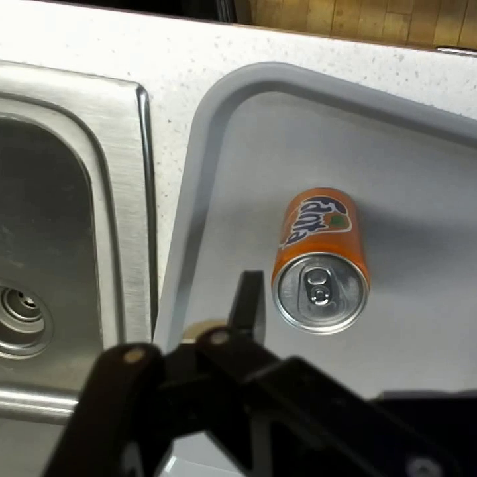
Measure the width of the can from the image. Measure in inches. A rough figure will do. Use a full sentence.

The breadth of the can is about 2 inches.

